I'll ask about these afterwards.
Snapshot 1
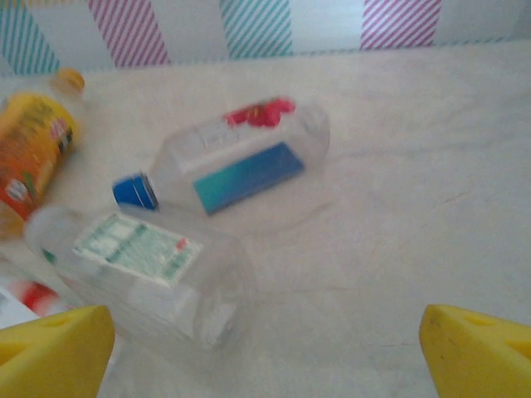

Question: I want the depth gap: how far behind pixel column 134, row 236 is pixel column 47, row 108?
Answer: 127 mm

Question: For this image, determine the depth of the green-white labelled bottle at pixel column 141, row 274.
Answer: 150 mm

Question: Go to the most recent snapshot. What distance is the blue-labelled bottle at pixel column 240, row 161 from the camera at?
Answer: 234 mm

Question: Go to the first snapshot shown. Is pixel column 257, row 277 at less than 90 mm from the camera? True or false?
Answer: false

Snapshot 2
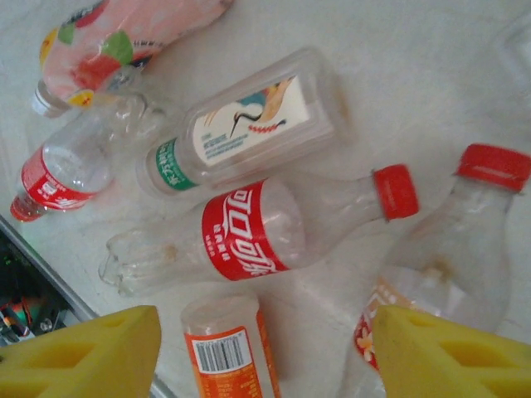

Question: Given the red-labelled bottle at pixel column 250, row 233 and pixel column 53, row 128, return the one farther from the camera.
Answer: pixel column 53, row 128

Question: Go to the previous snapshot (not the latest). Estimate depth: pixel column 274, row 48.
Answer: 433 mm

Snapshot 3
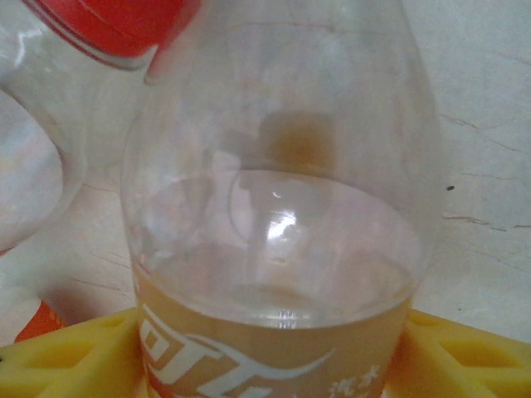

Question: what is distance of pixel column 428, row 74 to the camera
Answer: 81 mm

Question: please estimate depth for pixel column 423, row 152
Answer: 89 mm

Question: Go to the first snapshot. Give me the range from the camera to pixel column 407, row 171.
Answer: 258 mm

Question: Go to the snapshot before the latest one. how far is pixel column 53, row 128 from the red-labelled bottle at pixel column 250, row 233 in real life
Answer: 300 mm

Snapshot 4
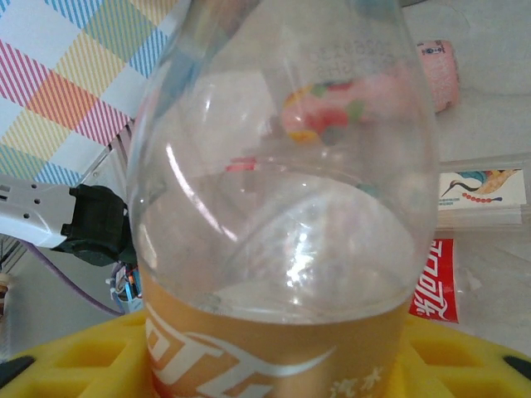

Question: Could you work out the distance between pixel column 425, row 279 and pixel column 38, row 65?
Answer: 642 mm

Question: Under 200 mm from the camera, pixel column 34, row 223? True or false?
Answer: false

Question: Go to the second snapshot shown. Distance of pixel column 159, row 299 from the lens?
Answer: 313 mm

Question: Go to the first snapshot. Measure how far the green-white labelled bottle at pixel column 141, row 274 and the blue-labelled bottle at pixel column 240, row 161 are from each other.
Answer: 112 mm

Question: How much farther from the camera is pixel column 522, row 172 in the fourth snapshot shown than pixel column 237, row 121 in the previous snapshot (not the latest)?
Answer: 124 mm

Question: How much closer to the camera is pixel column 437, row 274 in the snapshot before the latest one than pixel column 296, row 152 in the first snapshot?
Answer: 151 mm

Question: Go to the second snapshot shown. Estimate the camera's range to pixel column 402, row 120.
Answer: 207 mm

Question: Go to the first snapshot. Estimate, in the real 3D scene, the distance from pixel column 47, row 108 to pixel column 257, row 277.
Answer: 252 mm

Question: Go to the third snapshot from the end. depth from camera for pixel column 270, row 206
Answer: 193 mm

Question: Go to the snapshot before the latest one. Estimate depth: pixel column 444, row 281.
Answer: 104 mm

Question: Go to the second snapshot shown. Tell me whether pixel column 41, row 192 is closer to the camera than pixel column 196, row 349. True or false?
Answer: false

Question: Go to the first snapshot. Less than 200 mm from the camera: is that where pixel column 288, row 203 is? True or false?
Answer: false

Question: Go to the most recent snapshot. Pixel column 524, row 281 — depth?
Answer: 245 mm

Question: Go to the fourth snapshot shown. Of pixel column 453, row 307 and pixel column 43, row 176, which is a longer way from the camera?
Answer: pixel column 43, row 176

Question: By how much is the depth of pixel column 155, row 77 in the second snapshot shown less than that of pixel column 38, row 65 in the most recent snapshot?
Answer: 247 mm

